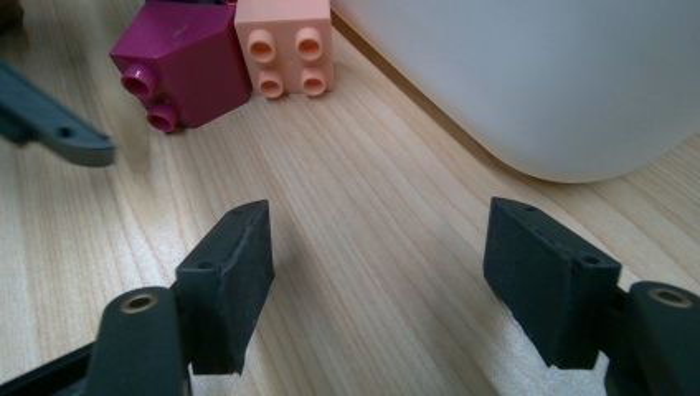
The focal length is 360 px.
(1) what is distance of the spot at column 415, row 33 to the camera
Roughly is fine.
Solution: 0.12 meters
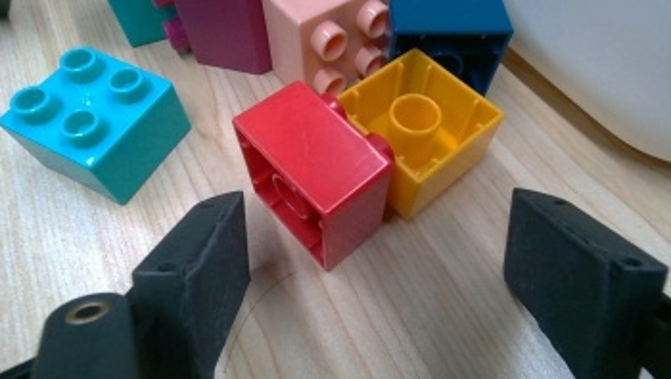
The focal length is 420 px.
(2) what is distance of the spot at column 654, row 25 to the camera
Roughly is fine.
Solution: 0.10 meters
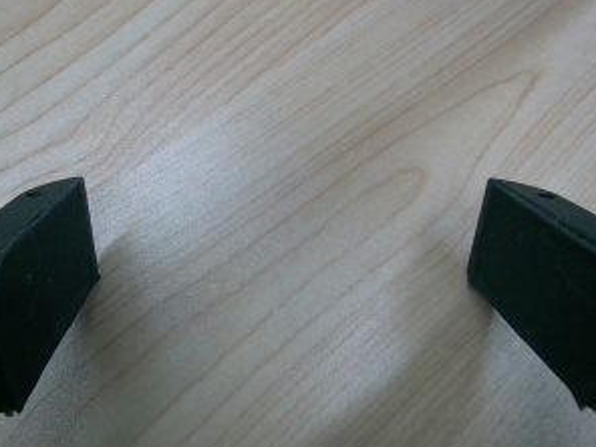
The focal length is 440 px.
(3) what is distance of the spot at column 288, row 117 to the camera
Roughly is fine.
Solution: 0.12 meters
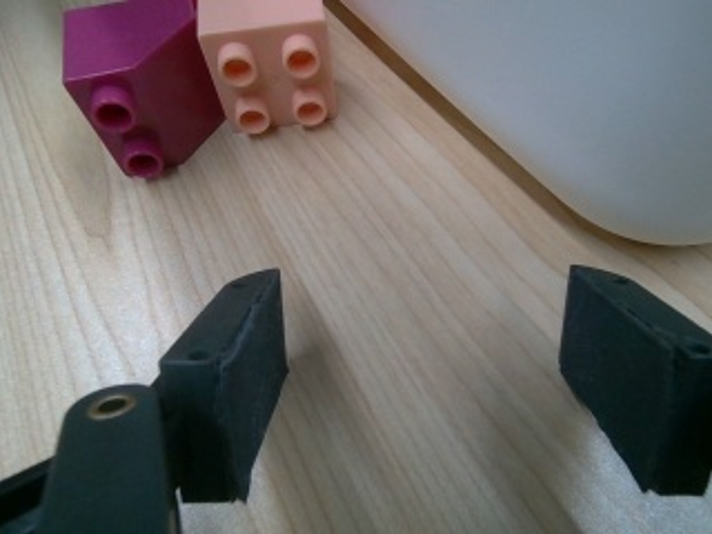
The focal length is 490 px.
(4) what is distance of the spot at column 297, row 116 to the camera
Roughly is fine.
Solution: 0.14 meters
